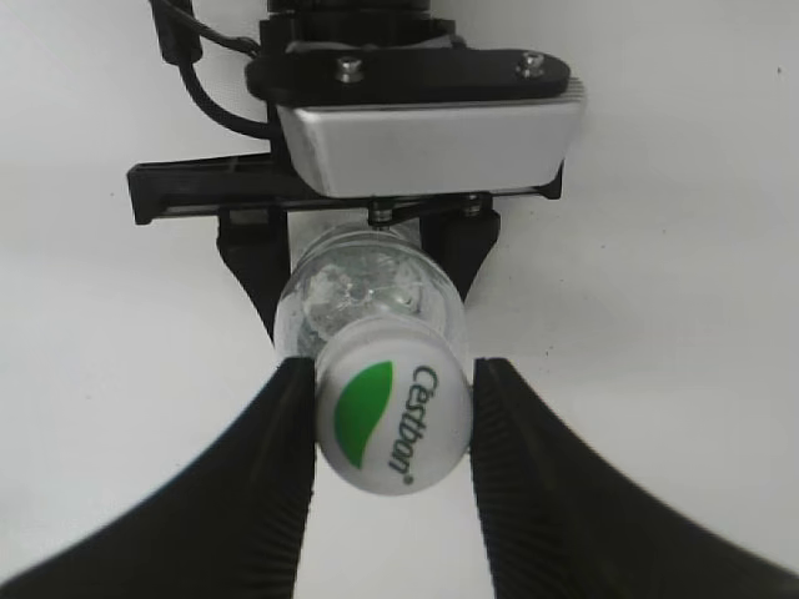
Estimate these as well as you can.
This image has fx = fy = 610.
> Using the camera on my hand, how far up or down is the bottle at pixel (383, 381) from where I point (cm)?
1.0 up
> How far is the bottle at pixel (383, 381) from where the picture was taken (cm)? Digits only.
11.0
